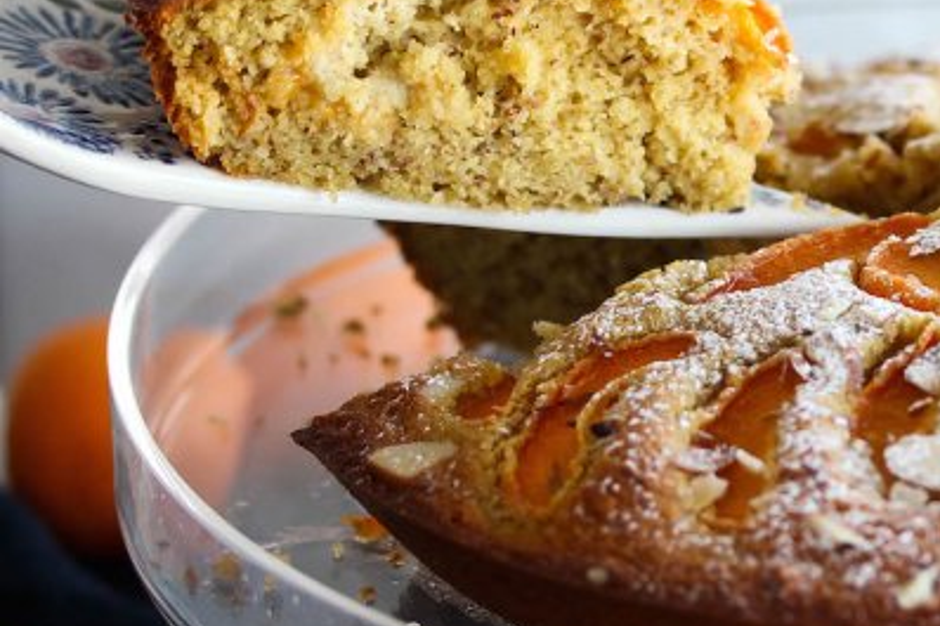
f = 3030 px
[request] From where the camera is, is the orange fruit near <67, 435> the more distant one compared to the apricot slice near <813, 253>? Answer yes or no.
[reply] Yes.
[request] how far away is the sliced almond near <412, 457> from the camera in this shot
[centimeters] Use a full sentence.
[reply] The sliced almond near <412, 457> lies at roughly 43.4 centimeters from the camera.
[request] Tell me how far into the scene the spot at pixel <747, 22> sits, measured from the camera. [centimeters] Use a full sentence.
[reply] The range from the camera to the spot at pixel <747, 22> is 48.5 centimeters.
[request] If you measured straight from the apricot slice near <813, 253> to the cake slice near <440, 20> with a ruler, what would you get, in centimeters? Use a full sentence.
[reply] Taking depth into account, the apricot slice near <813, 253> and the cake slice near <440, 20> are 7.0 centimeters apart.
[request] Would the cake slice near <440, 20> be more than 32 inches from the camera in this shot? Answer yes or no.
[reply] No.
